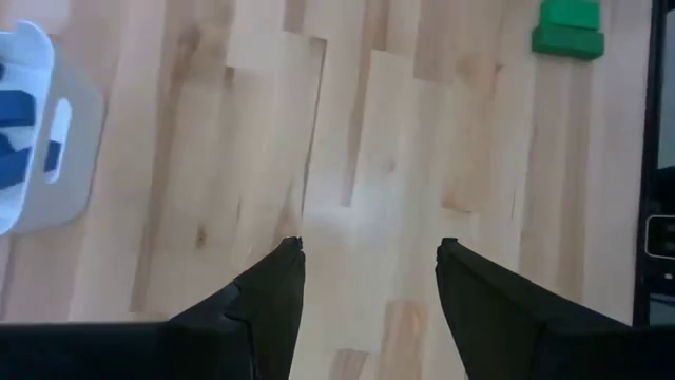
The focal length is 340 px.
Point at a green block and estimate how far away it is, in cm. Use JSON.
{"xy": [565, 41], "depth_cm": 35.1}
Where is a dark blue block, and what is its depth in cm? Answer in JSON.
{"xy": [17, 100], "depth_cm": 25.8}
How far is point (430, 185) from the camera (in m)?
0.331
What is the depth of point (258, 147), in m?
0.306
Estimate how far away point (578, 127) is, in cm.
36.2
